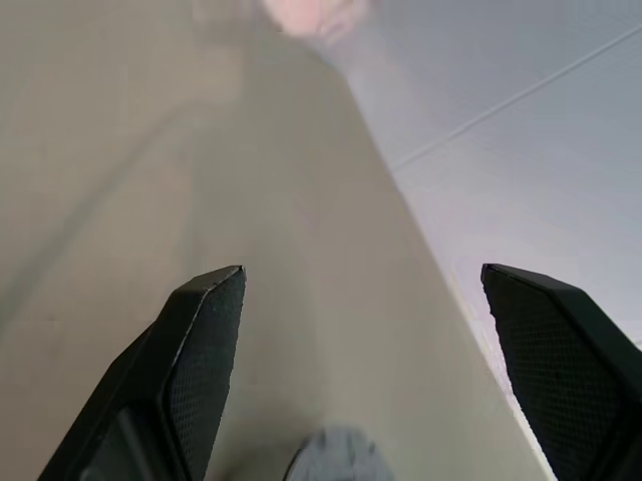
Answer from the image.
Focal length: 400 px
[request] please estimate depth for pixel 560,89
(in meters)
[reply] 0.590 m.
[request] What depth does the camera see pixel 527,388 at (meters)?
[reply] 0.081 m.
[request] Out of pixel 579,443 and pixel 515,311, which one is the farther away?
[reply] Pixel 515,311.
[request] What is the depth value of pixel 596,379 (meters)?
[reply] 0.061 m.
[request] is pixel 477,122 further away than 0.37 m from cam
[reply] Yes.
